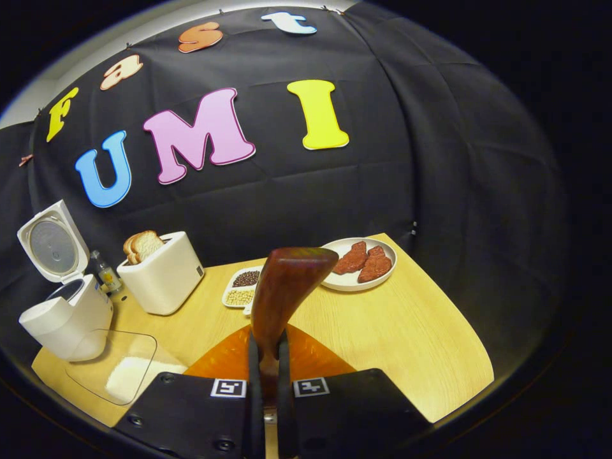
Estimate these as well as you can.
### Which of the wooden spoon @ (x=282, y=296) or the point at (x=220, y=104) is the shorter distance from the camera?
The wooden spoon @ (x=282, y=296)

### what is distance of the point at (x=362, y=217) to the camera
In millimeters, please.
713 mm

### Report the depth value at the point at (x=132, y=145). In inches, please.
18.7 in

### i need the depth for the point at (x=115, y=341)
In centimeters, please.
25.1 cm

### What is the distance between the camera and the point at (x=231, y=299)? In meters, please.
0.402 m

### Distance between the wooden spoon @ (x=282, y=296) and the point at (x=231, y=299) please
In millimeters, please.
375 mm

